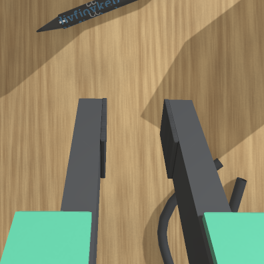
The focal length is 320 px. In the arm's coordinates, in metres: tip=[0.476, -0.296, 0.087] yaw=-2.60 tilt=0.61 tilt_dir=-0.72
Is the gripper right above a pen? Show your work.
Pen: at (104, 4)
Going straight down, the gripper lands at: (149, 108)
Gap right in the picture ~ -0.028 m
Gap up in the picture ~ 0.065 m
Picture right, in the arm's axes = (cos(yaw), sin(yaw)) = (cos(-2.60), sin(-2.60)) = (-0.857, -0.516)
Picture up, in the arm's axes = (-sin(yaw), cos(yaw)) = (0.516, -0.857)
Move = gap right * picture right + gap up * picture up = -0.028 * (-0.857, -0.516) + 0.065 * (0.516, -0.857) = (0.058, -0.041) m
Goal = tip + move = (0.476, -0.296) + (0.058, -0.041) = (0.534, -0.337) m
Length of the move = sqrt(0.058**2 + (-0.041)**2) = 0.071 m
Lined up (within 0.02 m)? 0.071 >= 0.02, so no
